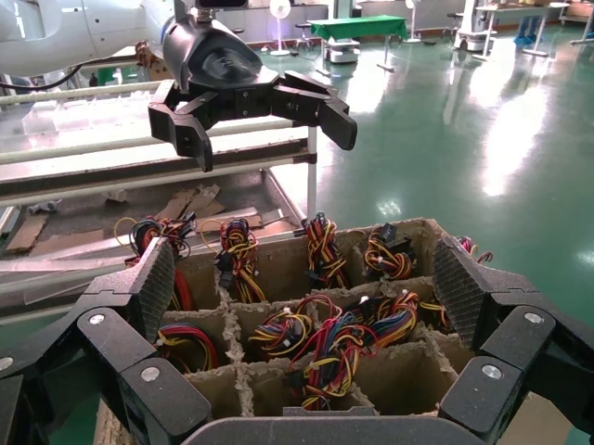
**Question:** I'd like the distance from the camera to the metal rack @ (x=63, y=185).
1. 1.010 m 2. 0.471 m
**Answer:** 1.

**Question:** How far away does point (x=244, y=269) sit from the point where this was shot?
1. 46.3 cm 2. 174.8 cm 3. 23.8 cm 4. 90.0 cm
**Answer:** 1.

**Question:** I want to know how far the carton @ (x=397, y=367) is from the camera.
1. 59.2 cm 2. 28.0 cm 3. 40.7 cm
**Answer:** 3.

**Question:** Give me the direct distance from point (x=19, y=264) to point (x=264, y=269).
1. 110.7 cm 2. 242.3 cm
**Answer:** 1.

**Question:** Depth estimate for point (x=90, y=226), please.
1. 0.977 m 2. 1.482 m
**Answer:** 2.

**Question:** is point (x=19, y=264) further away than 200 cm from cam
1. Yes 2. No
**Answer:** 2.

